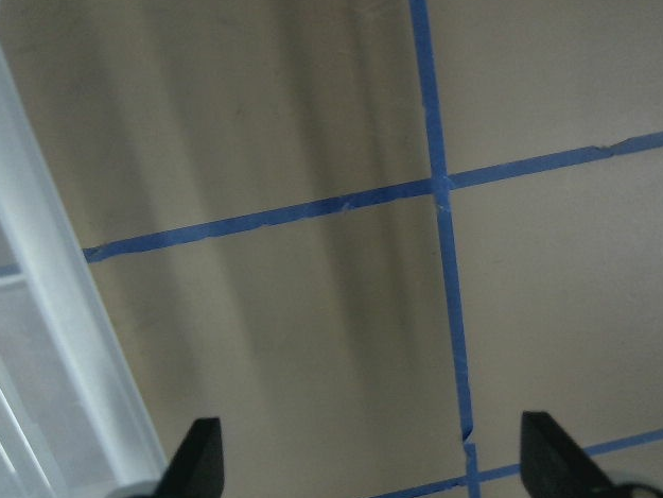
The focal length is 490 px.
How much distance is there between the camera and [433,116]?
11.84 inches

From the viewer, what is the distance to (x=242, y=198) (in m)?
0.304

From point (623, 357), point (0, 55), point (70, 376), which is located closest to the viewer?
point (0, 55)

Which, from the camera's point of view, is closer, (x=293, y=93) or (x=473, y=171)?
(x=293, y=93)

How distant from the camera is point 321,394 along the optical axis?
353 mm

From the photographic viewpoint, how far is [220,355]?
335 mm

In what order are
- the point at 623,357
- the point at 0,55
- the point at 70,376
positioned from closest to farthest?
the point at 0,55 → the point at 70,376 → the point at 623,357

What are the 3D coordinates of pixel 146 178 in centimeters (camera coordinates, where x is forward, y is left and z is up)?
(29.4, 11.0, 4.2)

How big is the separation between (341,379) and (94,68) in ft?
0.820

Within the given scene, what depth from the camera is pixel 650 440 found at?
1.313ft

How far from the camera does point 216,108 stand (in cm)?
28.6

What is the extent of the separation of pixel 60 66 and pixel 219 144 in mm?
94

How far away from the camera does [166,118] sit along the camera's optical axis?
285 mm

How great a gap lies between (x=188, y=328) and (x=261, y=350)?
5.1 cm

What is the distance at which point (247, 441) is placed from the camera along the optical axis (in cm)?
35.9

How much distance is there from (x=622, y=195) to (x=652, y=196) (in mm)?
23

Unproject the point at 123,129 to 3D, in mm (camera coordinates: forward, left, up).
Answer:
(284, 120, 69)

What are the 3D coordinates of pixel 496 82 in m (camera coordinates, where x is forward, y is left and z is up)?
(0.299, -0.100, 0.101)

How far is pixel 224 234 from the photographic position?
1.016ft

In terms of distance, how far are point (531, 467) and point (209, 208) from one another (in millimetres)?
229

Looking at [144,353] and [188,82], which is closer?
[188,82]

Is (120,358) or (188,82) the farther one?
(120,358)

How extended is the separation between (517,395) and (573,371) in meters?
0.046
